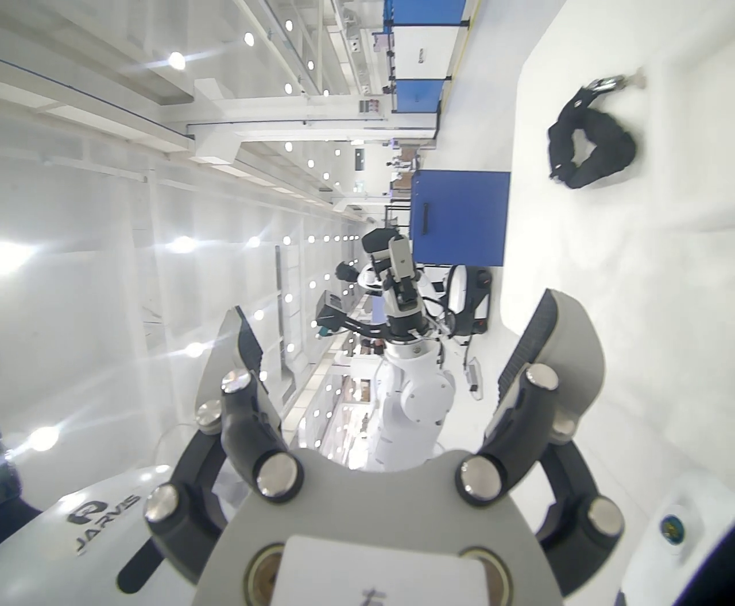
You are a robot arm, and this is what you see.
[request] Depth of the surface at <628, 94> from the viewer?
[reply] 29.3 cm
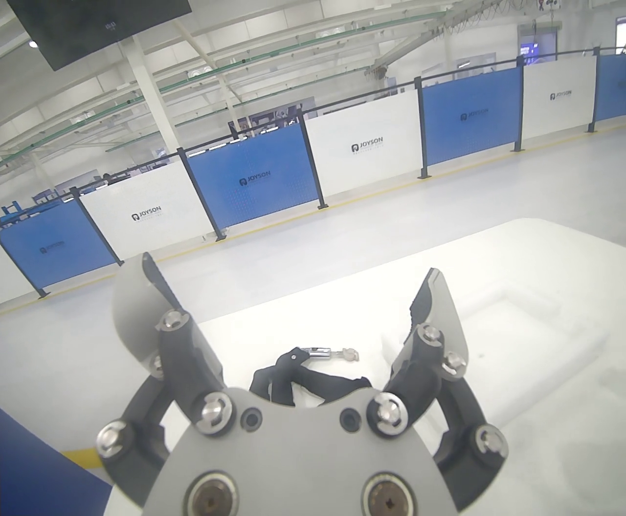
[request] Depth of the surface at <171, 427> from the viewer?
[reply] 36.6 cm
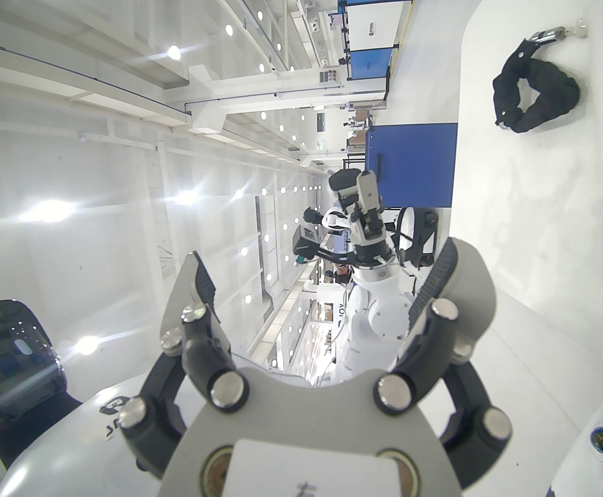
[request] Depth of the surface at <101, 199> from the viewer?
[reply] 279.8 cm
